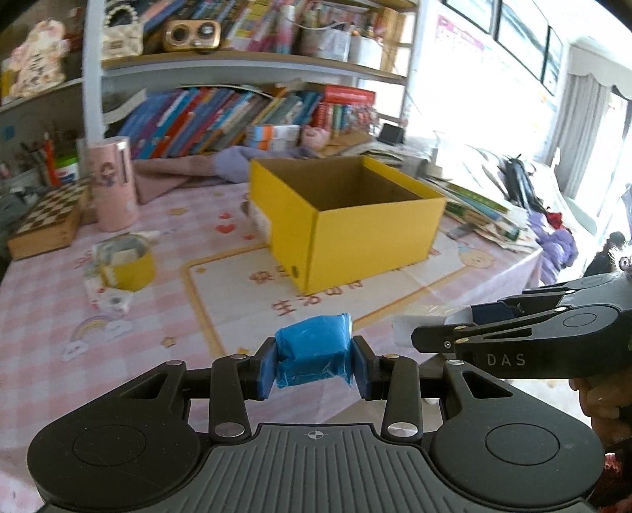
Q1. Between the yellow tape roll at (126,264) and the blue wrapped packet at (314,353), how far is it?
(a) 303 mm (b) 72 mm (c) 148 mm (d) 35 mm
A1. a

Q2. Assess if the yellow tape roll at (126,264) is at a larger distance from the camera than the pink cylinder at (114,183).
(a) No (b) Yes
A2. a

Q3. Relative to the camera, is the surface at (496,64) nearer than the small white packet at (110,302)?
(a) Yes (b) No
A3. b

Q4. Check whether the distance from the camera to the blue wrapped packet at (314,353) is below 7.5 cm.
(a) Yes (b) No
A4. b

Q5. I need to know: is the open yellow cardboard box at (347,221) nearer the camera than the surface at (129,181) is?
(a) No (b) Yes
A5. b

